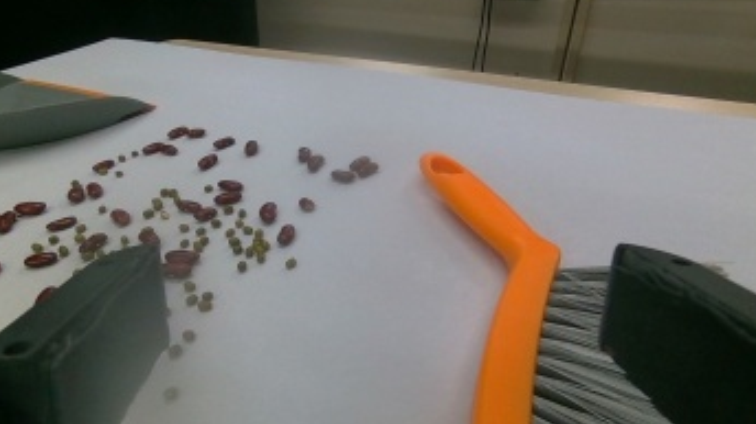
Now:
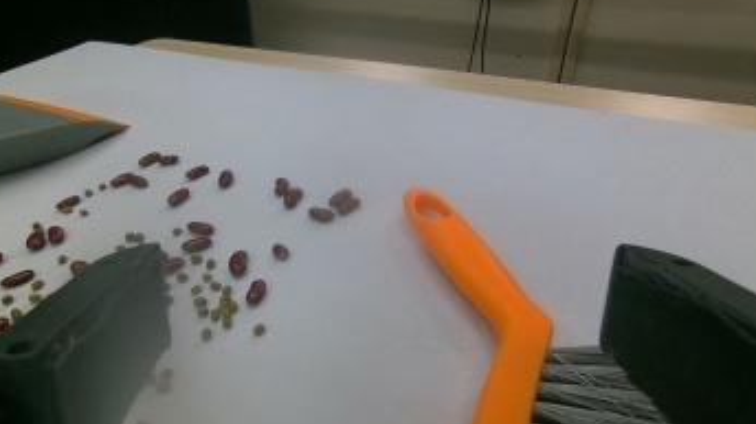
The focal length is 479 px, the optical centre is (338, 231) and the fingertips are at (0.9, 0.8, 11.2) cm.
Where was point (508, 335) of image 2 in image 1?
[519, 262]
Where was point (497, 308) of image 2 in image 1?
[508, 242]
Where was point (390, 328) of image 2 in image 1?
[410, 262]
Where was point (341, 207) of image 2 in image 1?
[361, 171]
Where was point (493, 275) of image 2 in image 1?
[504, 216]
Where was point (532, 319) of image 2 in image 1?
[542, 248]
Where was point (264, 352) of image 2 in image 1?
[296, 281]
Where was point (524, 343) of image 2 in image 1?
[534, 266]
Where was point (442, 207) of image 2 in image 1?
[456, 167]
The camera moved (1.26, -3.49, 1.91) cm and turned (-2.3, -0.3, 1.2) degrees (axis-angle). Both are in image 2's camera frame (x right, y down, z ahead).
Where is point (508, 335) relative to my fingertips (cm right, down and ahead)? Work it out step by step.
In image 1: (519, 262)
Lens distortion: small
Corrected for the turn = (519, 262) rotated by (2.3, 0.3, -1.2) degrees = (522, 239)
Shift in y = 239 - 335 = -96 px
Pixels from centre = 239 - 231 = 8 px
Depth = (focal length * move down - pixels from centre * move ahead) / shift = (479 * (-3.49) - 8 * 1.91) / (-96) = (-1671.71 - 15.28) / (-96) = -1686.99 / (-96) = 17.6 cm
Right of the camera = (x - centre x) * depth / focal length = (508 - 338) * 17.6 / 479 = 6.2 cm
Down from the camera = (y - centre y) * depth / focal length = (335 - 231) * 17.6 / 479 = 3.8 cm
Offset = (right, down, depth) - fingertips = (6.2, 3.8, 17.6) - (0.9, 0.8, 11.2) = (5.3, 3.0, 6.4) cm
Between the fingers? no
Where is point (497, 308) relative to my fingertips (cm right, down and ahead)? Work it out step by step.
In image 1: (508, 242)
Lens distortion: small
Corrected for the turn = (508, 242) rotated by (2.3, 0.3, -1.2) degrees = (511, 219)
Shift in y = 219 - 308 = -89 px
Pixels from centre = 219 - 231 = -12 px
Depth = (focal length * move down - pixels from centre * move ahead) / shift = (479 * (-3.49) - (-12) * 1.91) / (-89) = (-1671.71 - (-22.92)) / (-89) = -1648.79 / (-89) = 18.5 cm
Right of the camera = (x - centre x) * depth / focal length = (497 - 338) * 18.5 / 479 = 6.1 cm
Down from the camera = (y - centre y) * depth / focal length = (308 - 231) * 18.5 / 479 = 3.0 cm
Offset = (right, down, depth) - fingertips = (6.1, 3.0, 18.5) - (0.9, 0.8, 11.2) = (5.2, 2.2, 7.3) cm
Between the fingers? no
